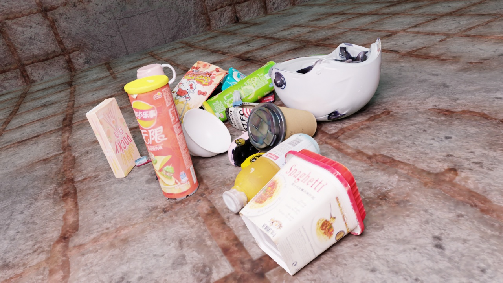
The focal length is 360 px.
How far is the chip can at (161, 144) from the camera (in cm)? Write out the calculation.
Edge pixels: (144, 77), (179, 199)
Actual size across the view: about 22.3 cm
Apparent size = sqrt((179 - 144)^2 + (199 - 77)^2) = 127 px
Distance = focal length * actual size / apparent size = 360 * 22.3 / 127 = 63.2 cm
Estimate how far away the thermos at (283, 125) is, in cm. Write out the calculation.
Edge pixels: (247, 127), (316, 127)
Actual size across the view: about 13.4 cm
Apparent size = 316 - 247 = 69 px
Distance = focal length * actual size / apparent size = 360 * 13.4 / 69 = 69.9 cm
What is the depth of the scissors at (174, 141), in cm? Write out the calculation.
Edge pixels: (172, 101), (162, 174)
Actual size across the view: about 15.2 cm
Apparent size = sqrt((172 - 162)^2 + (174 - 101)^2) = 74 px
Distance = focal length * actual size / apparent size = 360 * 15.2 / 74 = 73.9 cm
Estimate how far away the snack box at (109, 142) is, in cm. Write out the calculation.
Edge pixels: (98, 103), (129, 172)
Actual size across the view: about 16.4 cm
Apparent size = sqrt((129 - 98)^2 + (172 - 103)^2) = 76 px
Distance = focal length * actual size / apparent size = 360 * 16.4 / 76 = 77.7 cm
